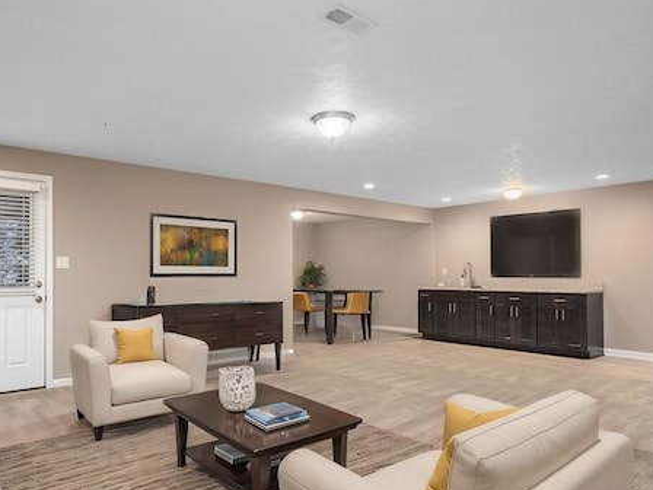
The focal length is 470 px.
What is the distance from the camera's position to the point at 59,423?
131 inches

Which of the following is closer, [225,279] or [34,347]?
[34,347]

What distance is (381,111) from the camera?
12.2 feet

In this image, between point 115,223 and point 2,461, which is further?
point 115,223

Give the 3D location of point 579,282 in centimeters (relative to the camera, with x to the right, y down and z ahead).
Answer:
(366, 56, 729)

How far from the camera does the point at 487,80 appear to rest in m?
3.20

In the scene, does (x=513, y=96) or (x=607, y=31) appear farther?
(x=513, y=96)

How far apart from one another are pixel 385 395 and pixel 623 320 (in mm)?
4285

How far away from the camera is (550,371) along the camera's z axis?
5706 mm

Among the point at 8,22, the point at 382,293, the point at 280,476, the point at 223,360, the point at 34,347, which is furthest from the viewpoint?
the point at 382,293

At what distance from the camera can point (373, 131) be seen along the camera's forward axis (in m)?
4.24

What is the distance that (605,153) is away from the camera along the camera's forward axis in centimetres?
520

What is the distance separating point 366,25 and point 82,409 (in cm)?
309

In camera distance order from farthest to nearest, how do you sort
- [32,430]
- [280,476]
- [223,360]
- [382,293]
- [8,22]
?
1. [382,293]
2. [223,360]
3. [32,430]
4. [8,22]
5. [280,476]

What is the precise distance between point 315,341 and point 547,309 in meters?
3.47

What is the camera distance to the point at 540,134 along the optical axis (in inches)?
175

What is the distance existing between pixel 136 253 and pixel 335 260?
5.92m

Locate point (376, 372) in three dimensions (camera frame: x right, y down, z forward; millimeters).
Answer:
(562, 1468, 5398)

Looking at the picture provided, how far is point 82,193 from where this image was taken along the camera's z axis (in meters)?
4.72

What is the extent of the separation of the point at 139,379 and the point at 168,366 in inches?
13.5

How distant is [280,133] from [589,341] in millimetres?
5103

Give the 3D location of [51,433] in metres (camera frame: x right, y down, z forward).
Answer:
(-1.96, 1.35, 3.10)

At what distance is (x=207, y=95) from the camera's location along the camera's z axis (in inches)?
129
